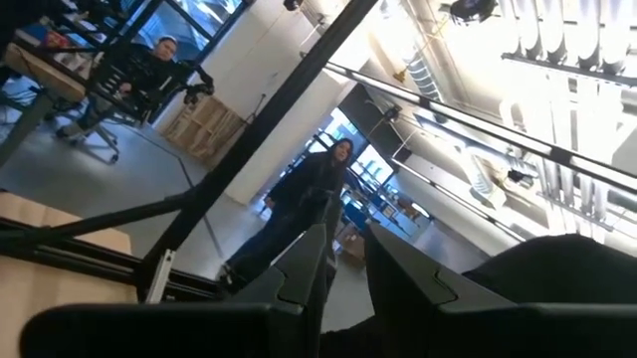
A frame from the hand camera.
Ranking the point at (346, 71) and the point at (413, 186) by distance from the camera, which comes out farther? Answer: The point at (413, 186).
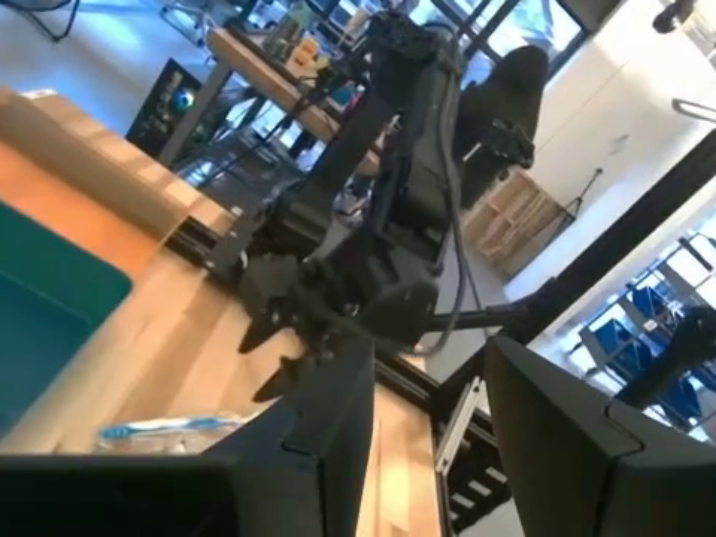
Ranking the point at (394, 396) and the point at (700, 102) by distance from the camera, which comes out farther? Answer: The point at (700, 102).
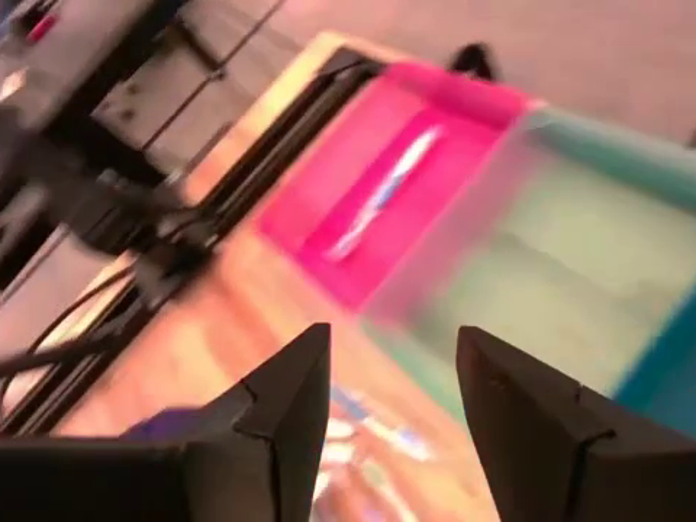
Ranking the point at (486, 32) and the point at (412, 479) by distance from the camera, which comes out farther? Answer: The point at (486, 32).
